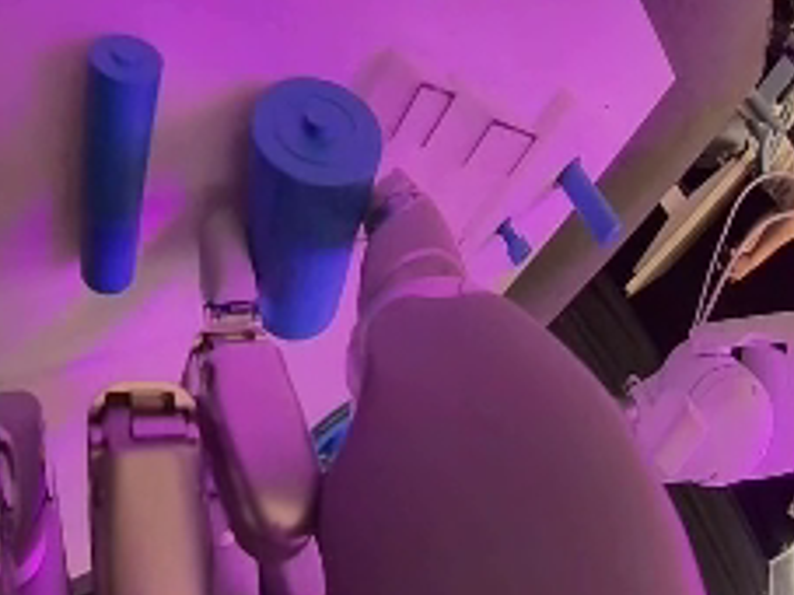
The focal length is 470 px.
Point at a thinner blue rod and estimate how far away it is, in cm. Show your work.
Position in the image: (124, 159)
Edge pixels: (111, 293), (124, 37)
Size in the image = sqrt((124 - 111)^2 + (293 - 37)^2) = 256 px
True size: about 4.8 cm
Depth = focal length * true size / size in the image = 470 * 4.8 / 256 = 8.8 cm
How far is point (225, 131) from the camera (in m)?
0.113
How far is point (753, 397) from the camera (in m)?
0.288
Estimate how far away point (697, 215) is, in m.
1.420
